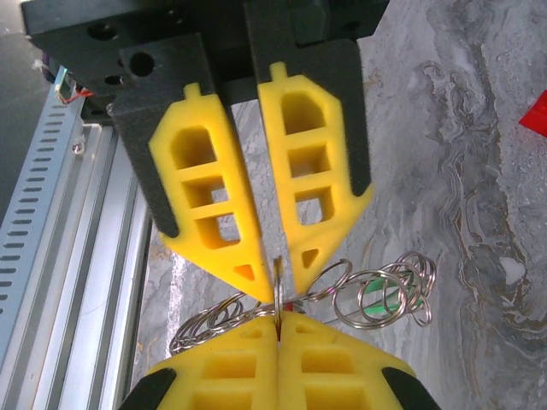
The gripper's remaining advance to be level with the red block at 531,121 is 24.1 cm.
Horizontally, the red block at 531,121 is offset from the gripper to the right.
